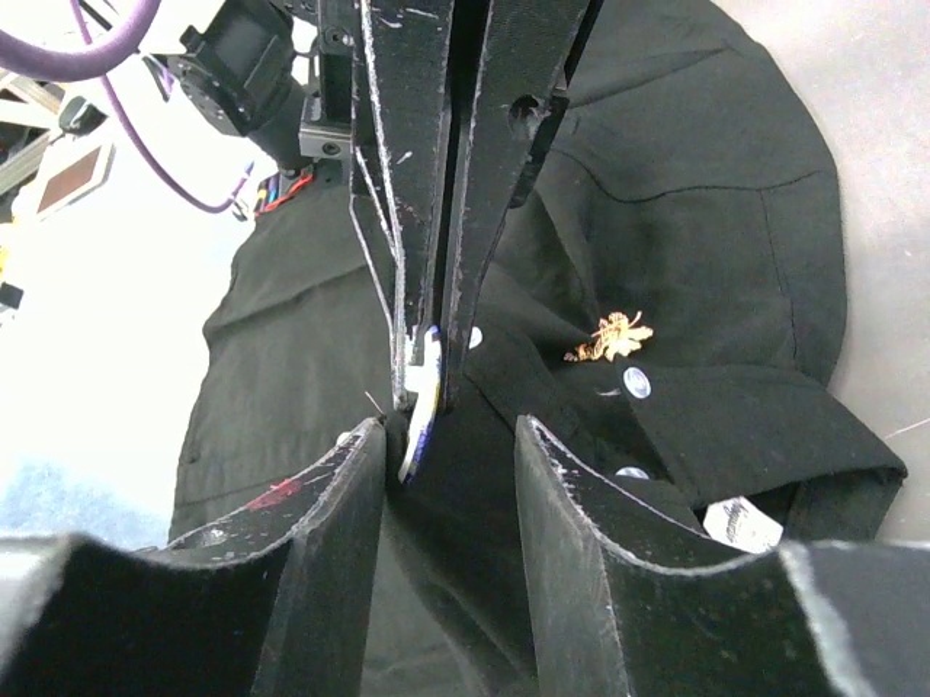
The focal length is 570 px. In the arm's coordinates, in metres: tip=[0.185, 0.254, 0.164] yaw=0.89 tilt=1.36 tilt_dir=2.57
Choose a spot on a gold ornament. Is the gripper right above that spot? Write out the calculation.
Gold ornament: pixel (611, 337)
Spot straight below the gripper: (450, 430)
Offset right in the image ≈ 0.021 m
Offset up in the image ≈ 0.082 m
Image right, in the arm's axes = (cos(yaw), sin(yaw)) = (cos(0.89), sin(0.89)) = (0.629, 0.777)
Image up, in the arm's axes = (-sin(yaw), cos(yaw)) = (-0.777, 0.629)
Move = offset right * image right + offset up * image up = 0.021 * (0.629, 0.777) + 0.082 * (-0.777, 0.629) = (-0.051, 0.068) m
New position = tip + move = (0.185, 0.254) + (-0.051, 0.068) = (0.134, 0.322) m
Distance to move = sqrt((-0.051)^2 + 0.068^2) = 0.085 m
Lined up (within 0.02 m)? 0.085 >= 0.02, so no
